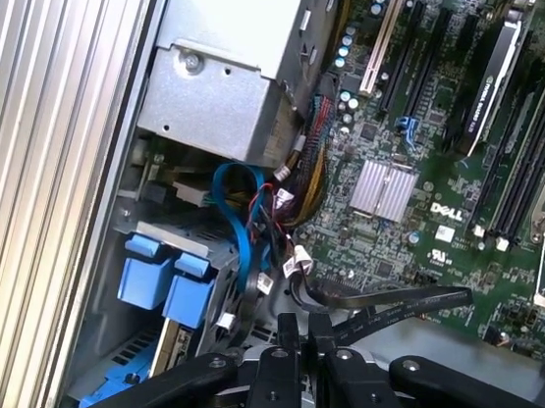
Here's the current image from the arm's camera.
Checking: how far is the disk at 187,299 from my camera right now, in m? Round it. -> 0.22 meters from the camera.
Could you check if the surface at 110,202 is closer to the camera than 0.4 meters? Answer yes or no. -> Yes.
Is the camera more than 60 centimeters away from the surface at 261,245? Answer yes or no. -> No.
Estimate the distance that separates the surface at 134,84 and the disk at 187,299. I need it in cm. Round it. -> Roughly 12 centimeters.
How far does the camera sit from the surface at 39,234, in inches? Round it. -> Its depth is about 16 inches.
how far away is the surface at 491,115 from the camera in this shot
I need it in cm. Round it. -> The camera is 24 centimeters from the surface at 491,115.
